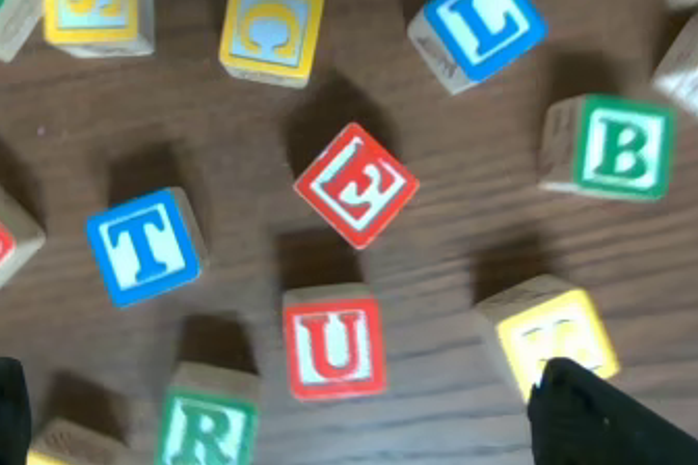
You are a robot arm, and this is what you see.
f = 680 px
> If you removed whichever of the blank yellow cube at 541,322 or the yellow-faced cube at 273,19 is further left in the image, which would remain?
The blank yellow cube
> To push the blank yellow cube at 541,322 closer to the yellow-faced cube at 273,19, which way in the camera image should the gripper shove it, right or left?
Left
